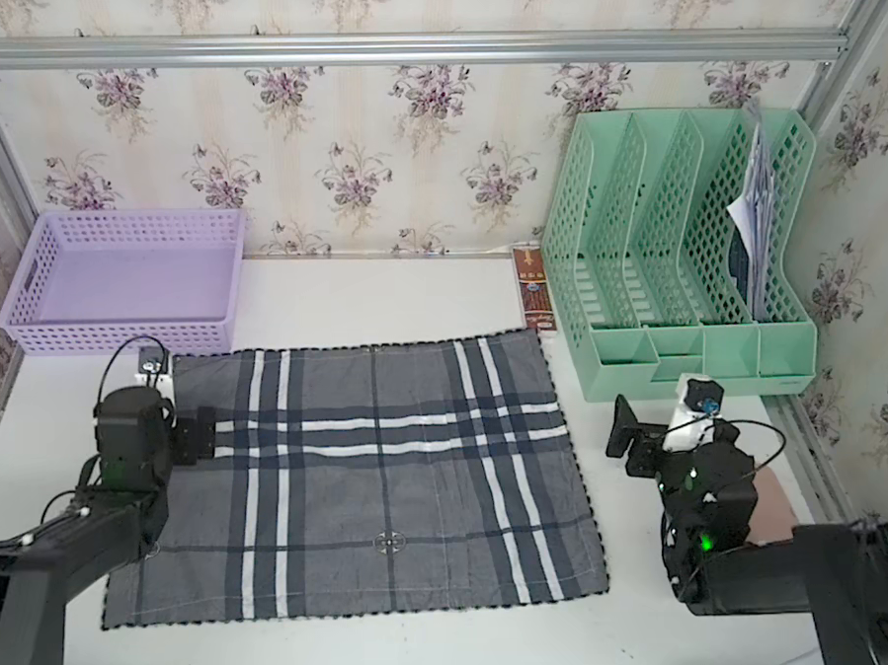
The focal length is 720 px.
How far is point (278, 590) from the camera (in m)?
0.87
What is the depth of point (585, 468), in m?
0.98
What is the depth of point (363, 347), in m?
1.11
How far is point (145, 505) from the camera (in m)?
0.69
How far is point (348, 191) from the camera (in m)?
1.19
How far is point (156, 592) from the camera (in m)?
0.88
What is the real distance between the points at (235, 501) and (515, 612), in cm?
37.8
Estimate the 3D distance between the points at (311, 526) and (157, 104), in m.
0.64
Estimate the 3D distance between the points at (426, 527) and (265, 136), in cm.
61.9
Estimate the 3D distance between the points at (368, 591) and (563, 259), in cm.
59.1
